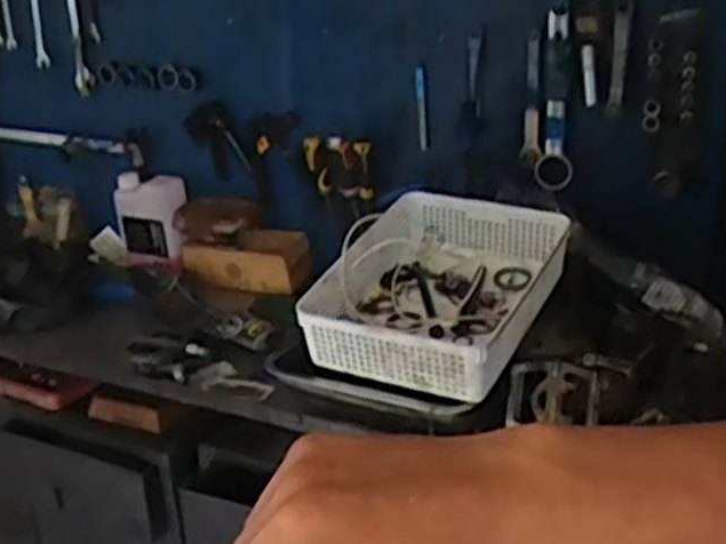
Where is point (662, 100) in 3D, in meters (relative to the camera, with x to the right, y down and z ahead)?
(0.413, -0.237, 1.254)

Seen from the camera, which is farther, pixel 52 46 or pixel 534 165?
pixel 52 46

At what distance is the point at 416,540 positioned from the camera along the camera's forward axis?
0.29 m

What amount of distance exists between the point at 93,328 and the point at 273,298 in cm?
29.6

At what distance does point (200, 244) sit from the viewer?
1580mm

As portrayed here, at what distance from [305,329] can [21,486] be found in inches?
28.57

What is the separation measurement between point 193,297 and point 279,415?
16.14 inches

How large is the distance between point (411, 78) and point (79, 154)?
65.8cm

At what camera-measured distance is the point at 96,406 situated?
1.41m

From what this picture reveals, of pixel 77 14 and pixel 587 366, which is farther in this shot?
pixel 77 14

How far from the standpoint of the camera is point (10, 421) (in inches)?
56.45

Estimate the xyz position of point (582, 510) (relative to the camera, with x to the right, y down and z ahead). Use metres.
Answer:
(0.074, 0.081, 0.307)

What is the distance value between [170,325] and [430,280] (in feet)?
1.53

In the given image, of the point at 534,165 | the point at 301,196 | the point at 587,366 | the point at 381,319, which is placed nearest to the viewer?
the point at 587,366

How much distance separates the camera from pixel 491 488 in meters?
0.31

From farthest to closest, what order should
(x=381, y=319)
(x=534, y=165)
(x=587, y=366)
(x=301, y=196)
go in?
1. (x=301, y=196)
2. (x=534, y=165)
3. (x=381, y=319)
4. (x=587, y=366)

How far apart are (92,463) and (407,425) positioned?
571mm

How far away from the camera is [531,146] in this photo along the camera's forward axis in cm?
136.4

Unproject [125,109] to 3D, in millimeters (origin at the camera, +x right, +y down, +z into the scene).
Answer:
(-439, -301, 1650)

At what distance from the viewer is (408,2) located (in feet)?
4.55

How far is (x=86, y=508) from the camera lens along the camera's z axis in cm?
144.2

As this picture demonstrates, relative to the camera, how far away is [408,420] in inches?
41.92

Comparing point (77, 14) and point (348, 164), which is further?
point (77, 14)
